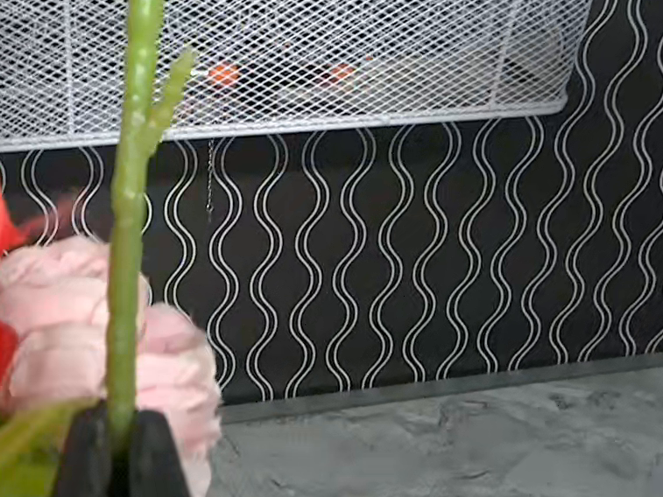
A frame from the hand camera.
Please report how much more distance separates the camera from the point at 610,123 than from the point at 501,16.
Something like 10.7 in.
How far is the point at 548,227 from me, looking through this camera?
Its depth is about 27.0 in.
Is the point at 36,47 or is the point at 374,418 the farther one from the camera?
The point at 374,418.
